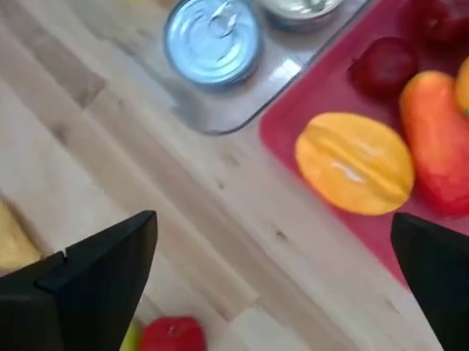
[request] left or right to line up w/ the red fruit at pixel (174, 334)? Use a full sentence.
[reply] The red fruit at pixel (174, 334) lies to the gripper's left.
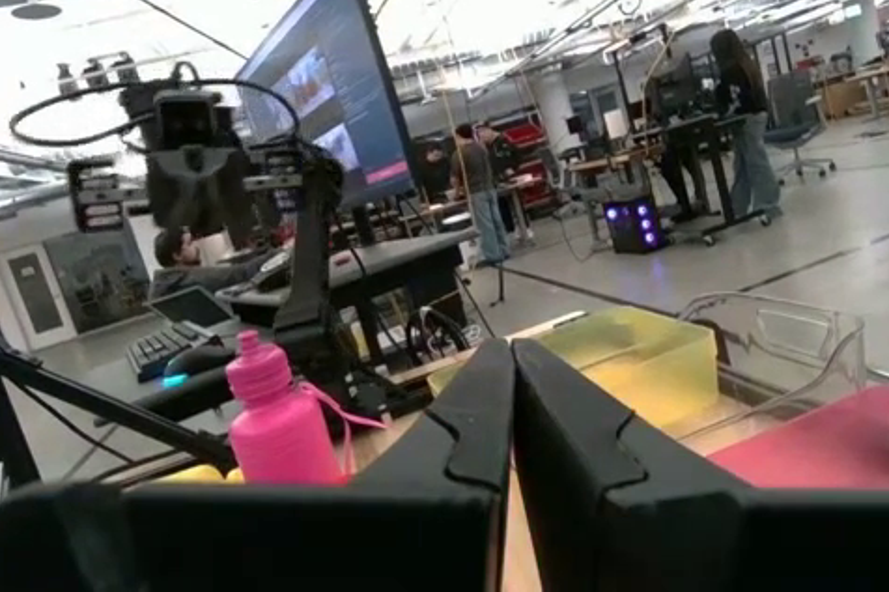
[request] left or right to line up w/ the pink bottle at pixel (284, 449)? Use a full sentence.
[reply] The pink bottle at pixel (284, 449) lies to the gripper's left.
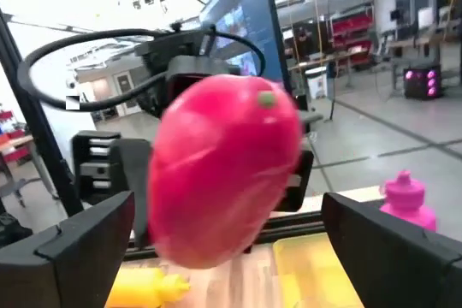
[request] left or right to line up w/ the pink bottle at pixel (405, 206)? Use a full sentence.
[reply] The pink bottle at pixel (405, 206) lies to the gripper's right.
